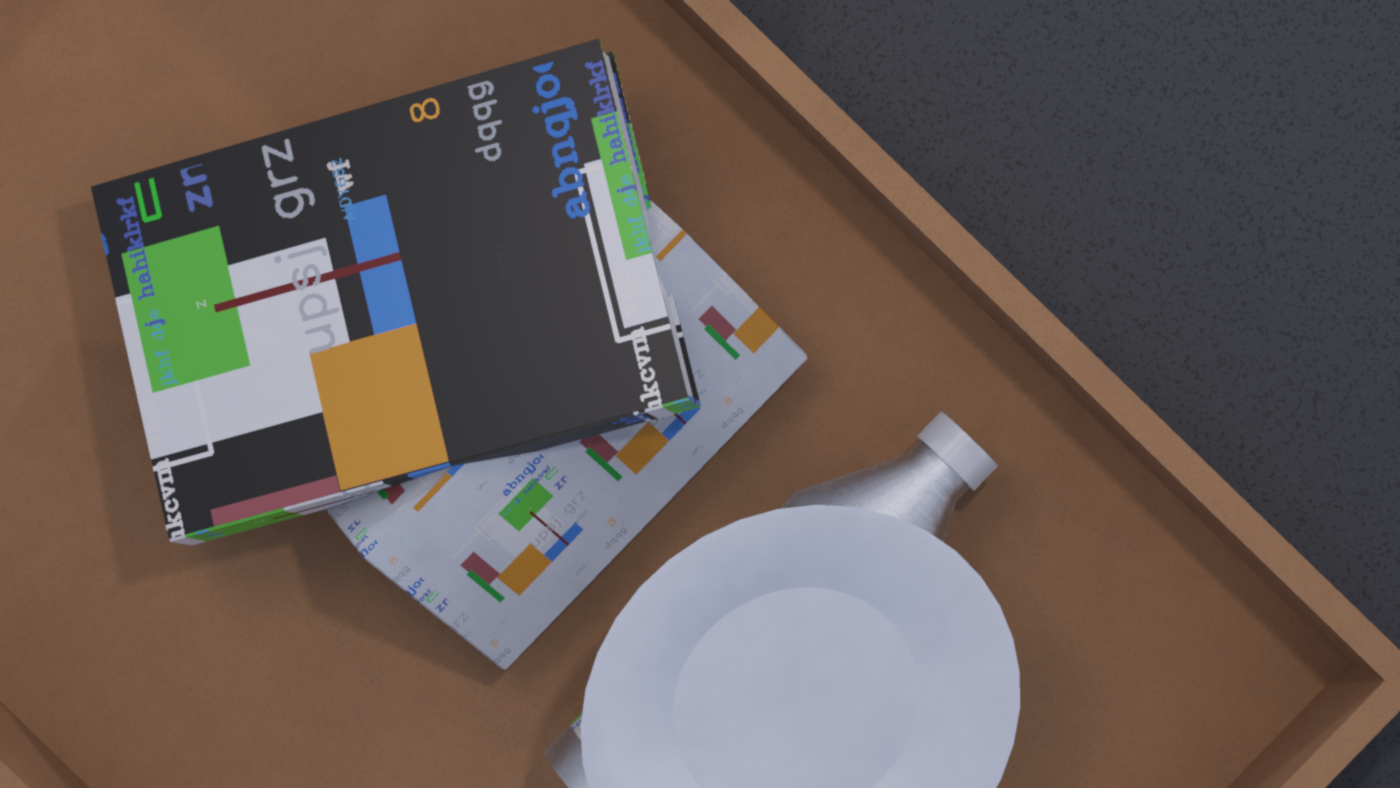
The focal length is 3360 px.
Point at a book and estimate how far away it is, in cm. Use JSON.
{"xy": [393, 294], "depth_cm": 123.2}
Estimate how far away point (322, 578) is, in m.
1.311
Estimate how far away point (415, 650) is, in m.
1.312
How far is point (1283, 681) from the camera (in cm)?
131.1
